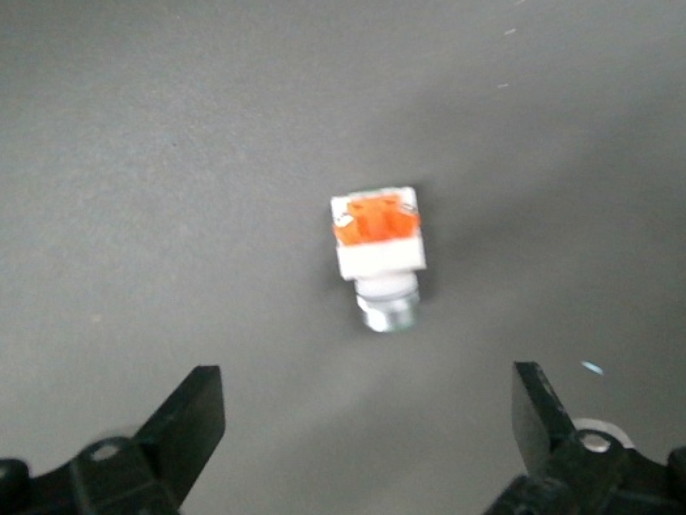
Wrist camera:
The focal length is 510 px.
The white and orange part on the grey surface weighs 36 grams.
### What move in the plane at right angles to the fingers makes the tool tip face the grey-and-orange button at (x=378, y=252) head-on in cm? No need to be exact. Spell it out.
Right: zero centimetres, up: four centimetres.

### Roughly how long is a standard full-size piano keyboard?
About 1.2 metres

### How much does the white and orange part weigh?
It weighs 36 grams.

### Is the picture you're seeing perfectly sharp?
No, it looks slightly blurry.

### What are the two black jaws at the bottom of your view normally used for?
Gripping and picking up objects

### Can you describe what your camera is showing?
A small white and orange part with a shiny silvery end lies on a plain grey surface, with two black gripper fingers at the bottom of the view.

